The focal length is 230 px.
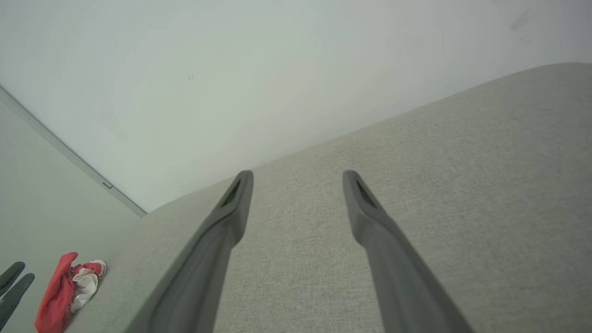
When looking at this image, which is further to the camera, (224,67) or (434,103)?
(224,67)

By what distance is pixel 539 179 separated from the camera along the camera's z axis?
0.684 feet

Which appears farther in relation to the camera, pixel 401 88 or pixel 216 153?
pixel 216 153

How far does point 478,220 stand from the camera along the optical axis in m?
0.207

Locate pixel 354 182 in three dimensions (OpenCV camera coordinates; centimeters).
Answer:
(2.5, 0.8, 9.6)

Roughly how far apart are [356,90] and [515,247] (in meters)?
0.489

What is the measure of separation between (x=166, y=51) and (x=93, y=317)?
624 mm

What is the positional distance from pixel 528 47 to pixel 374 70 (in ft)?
1.114

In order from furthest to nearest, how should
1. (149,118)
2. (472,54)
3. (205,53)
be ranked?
(149,118)
(205,53)
(472,54)

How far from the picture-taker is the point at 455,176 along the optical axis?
254mm

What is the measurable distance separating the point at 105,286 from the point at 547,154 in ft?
2.446

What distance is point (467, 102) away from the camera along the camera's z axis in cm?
36.1

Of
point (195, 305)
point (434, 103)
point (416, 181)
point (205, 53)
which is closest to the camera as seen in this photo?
point (195, 305)

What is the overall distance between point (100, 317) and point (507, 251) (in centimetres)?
58.8

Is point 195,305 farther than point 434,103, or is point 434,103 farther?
point 434,103

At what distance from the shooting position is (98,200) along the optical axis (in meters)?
0.902

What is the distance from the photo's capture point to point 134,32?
0.586m

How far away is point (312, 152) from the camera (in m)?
0.468

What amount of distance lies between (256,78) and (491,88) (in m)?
0.507

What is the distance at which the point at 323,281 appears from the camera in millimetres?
233

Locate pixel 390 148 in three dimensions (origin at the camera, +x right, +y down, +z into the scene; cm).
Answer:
(14.7, -2.5, 35.1)

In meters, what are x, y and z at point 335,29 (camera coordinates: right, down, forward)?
(0.092, -0.313, 0.520)

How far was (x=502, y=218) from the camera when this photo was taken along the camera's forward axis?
0.198 metres
